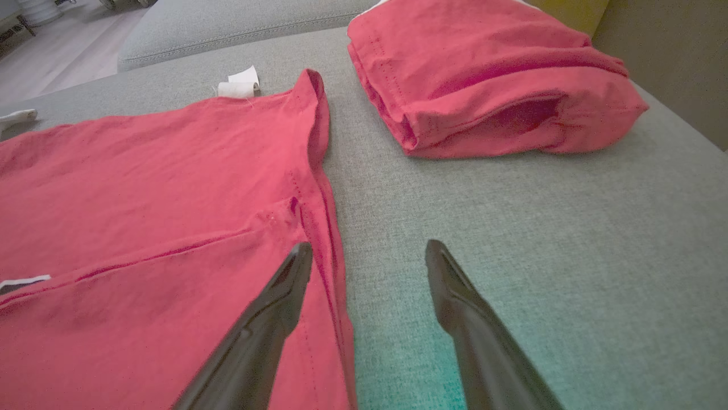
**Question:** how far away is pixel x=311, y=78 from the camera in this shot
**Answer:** ~18.9 cm.

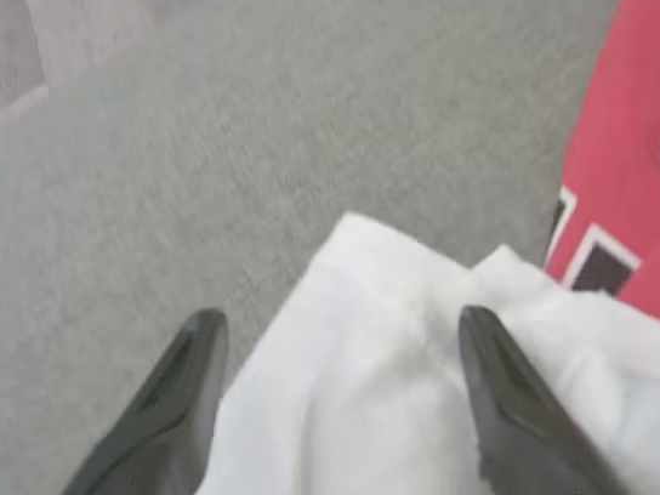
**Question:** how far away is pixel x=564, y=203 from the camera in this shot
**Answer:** ~11.6 cm.

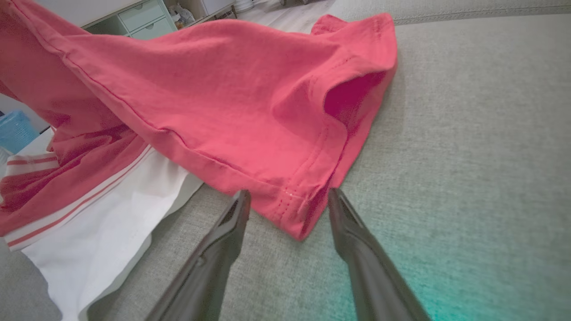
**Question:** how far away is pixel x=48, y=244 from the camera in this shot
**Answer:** ~16.4 cm.

